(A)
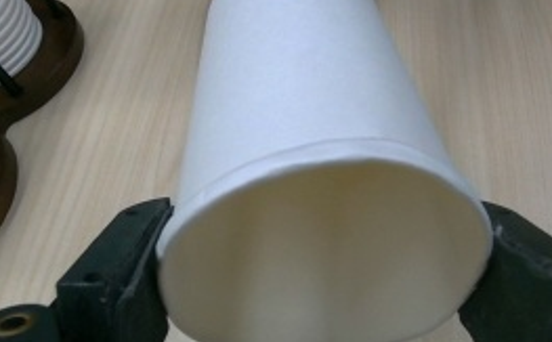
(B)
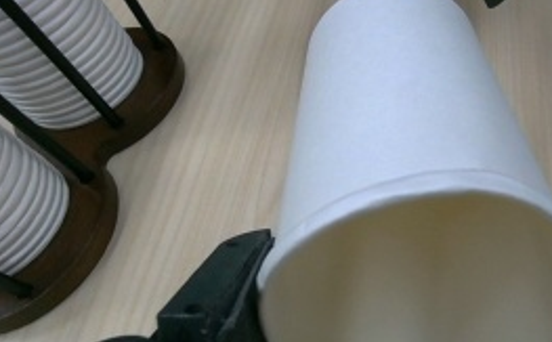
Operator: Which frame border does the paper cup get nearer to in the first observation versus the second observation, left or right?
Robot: left
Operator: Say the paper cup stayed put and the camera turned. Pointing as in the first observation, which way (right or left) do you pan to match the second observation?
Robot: left
